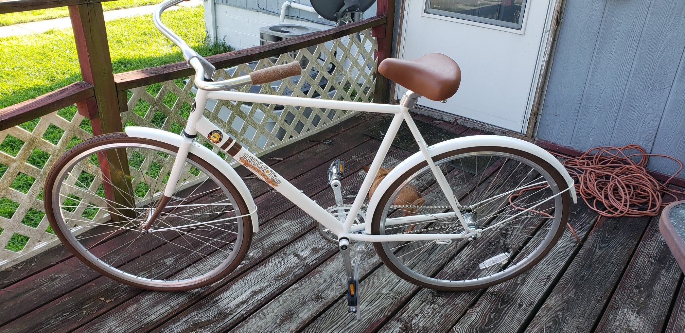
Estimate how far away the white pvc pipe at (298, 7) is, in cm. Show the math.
Edges: (279, 21), (315, 10)
Actual size ≈ 34.1 cm
Size in the image = √((315 − 279)² + (21 − 10)²) = 38 px
Focal length ≈ 490 px
Depth = focal length × actual size / size in the image = 490 × 34.1 / 38 = 439.7 cm
